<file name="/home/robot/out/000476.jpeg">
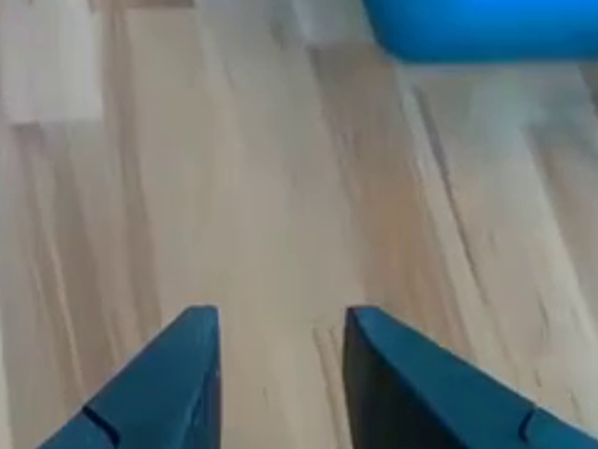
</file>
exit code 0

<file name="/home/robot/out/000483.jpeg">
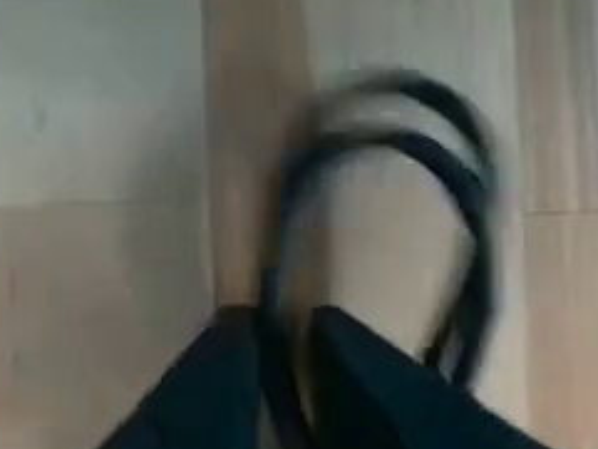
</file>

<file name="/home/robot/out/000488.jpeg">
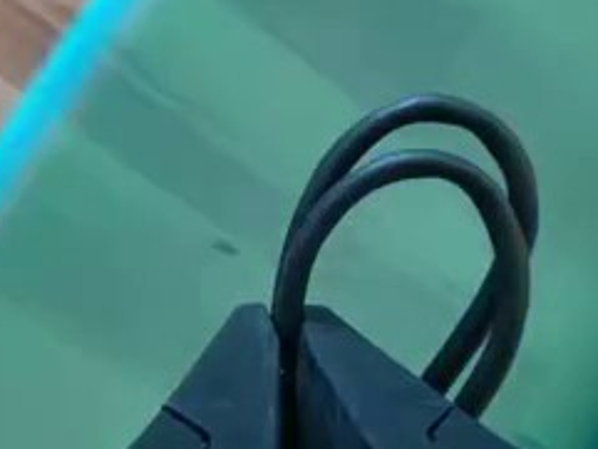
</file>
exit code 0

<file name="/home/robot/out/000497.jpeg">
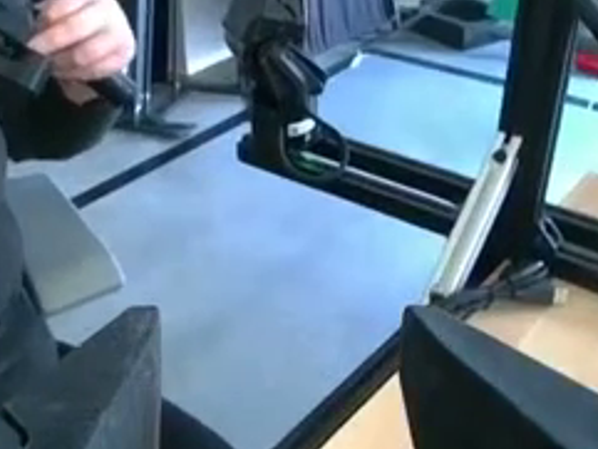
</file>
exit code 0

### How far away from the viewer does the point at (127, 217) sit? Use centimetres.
255.1

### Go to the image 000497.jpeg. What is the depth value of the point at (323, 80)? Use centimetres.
78.6

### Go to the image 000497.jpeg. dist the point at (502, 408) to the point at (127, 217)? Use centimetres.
253.8

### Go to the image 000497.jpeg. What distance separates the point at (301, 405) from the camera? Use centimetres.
53.7

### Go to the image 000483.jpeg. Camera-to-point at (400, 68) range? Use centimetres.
10.7

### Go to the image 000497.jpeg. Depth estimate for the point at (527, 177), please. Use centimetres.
64.6

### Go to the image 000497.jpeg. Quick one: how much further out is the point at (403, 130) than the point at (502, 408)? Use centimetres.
300.5

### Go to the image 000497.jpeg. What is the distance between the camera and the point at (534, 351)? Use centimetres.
59.2

